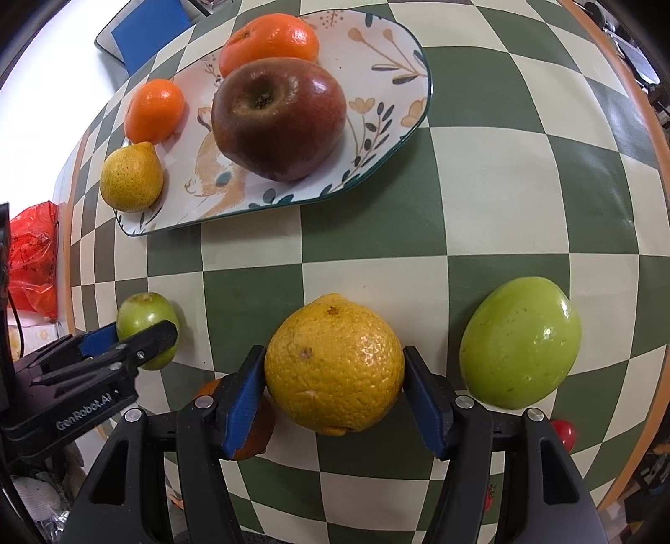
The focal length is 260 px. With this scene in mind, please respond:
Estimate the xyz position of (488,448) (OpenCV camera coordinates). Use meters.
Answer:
(0.041, 0.043, 0.049)

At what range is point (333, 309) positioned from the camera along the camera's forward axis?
0.10 m

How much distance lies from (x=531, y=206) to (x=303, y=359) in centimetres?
13.9

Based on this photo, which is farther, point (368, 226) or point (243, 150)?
point (368, 226)

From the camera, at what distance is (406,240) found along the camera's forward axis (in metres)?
0.13

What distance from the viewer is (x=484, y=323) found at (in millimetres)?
92

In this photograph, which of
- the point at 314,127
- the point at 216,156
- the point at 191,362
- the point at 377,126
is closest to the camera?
the point at 314,127

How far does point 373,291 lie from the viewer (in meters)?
0.14

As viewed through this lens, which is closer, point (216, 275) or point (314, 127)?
point (314, 127)

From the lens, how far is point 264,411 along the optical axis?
0.444ft

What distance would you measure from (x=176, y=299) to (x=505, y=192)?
237 mm

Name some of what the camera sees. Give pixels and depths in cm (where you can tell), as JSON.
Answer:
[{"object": "patterned oval plate", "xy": [377, 96], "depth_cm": 11.6}, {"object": "yellow lemon", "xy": [332, 362], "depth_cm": 8.6}, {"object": "orange", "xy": [254, 432]}, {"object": "dark red apple", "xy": [278, 117], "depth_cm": 8.3}, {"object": "small red fruit", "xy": [565, 433]}, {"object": "red bag", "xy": [33, 255]}]

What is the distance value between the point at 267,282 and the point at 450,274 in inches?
4.11

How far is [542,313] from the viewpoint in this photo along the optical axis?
75 mm

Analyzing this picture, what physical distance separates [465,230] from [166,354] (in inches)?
7.87

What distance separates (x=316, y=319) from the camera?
97 millimetres

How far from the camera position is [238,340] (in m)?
0.16

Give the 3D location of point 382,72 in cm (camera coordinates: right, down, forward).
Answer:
(2.9, -12.4, 11.2)
